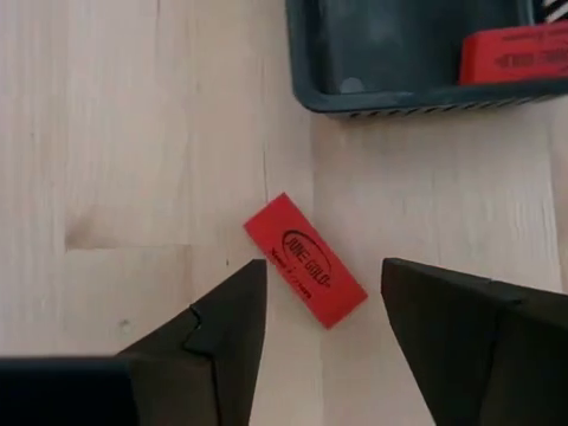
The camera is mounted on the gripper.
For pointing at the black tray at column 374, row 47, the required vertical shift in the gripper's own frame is up.
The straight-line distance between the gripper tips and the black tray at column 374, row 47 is 94 millimeters.
